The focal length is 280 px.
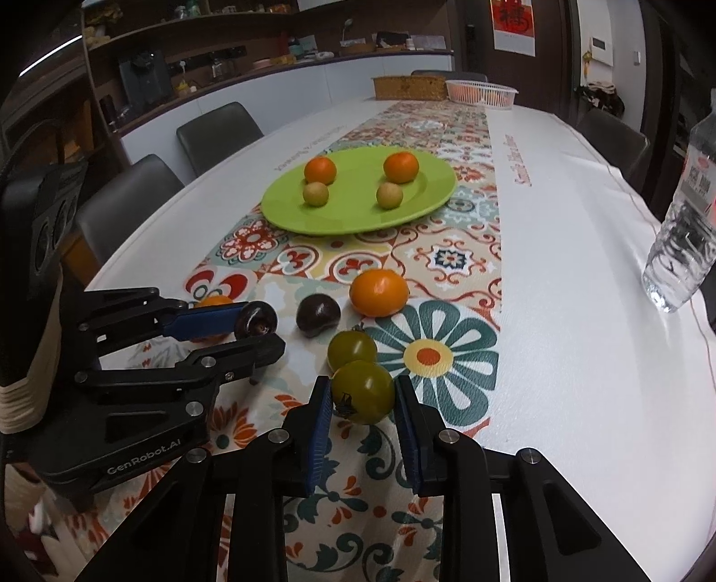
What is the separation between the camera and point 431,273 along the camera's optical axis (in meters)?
0.204

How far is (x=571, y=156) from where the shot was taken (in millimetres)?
381

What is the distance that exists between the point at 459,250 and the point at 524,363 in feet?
0.358

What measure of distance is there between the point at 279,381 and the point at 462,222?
209 mm

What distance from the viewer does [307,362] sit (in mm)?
167

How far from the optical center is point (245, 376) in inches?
4.77

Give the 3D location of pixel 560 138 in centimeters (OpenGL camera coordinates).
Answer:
(48.7, 38.5, -46.8)

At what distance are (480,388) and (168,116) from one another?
124.1 centimetres

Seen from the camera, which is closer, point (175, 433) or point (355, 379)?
point (175, 433)

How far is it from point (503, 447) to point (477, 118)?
0.732 metres

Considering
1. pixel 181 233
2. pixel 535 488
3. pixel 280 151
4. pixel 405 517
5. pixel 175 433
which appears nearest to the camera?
pixel 535 488

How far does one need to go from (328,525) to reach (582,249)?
0.975 ft

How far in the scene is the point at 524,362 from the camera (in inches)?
5.63

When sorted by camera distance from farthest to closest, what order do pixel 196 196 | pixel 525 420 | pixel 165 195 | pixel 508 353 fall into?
1. pixel 165 195
2. pixel 196 196
3. pixel 508 353
4. pixel 525 420

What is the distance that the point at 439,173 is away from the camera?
286mm

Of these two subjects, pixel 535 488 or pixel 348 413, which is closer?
pixel 535 488

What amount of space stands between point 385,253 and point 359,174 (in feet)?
0.528

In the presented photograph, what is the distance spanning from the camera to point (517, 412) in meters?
0.124

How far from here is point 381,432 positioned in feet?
0.429

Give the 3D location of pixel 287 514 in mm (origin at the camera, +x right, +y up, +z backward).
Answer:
(-37, -112, -104)

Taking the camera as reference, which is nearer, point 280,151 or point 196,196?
point 196,196

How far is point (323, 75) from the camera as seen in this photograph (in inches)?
60.31

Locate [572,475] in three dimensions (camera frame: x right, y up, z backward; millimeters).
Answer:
(115, -96, -90)
